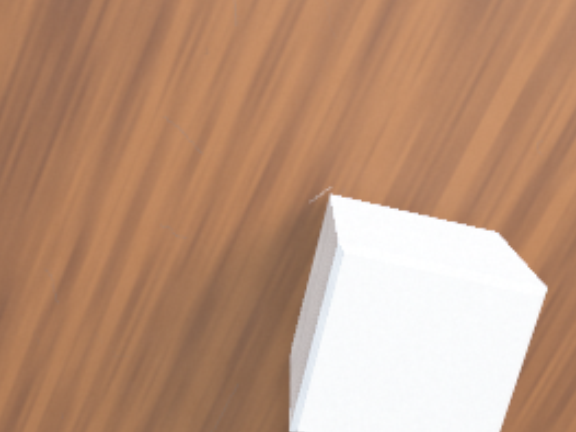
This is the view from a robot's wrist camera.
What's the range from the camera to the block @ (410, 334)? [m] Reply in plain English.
In this image, the depth of the block @ (410, 334) is roughly 0.120 metres.
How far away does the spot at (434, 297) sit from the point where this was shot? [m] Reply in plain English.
The distance between the lens and the spot at (434, 297) is 0.119 metres.
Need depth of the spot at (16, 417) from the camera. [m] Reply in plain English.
The camera is separated from the spot at (16, 417) by 0.162 metres.
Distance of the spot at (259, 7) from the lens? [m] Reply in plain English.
From the viewpoint of this photo, the spot at (259, 7) is 0.140 metres away.
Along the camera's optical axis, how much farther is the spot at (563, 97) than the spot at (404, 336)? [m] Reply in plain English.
The extra depth of the spot at (563, 97) over the spot at (404, 336) is 0.023 metres.
